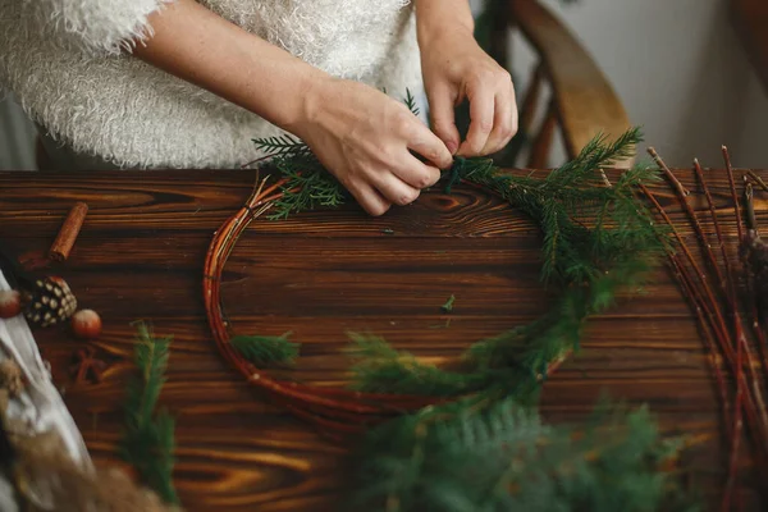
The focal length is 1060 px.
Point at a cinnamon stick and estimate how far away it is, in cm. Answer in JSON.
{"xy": [68, 232], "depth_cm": 92.7}
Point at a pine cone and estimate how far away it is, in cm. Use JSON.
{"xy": [49, 302], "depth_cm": 84.6}
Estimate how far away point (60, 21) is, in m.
0.93
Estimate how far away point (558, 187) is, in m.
0.96
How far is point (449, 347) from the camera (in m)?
0.84
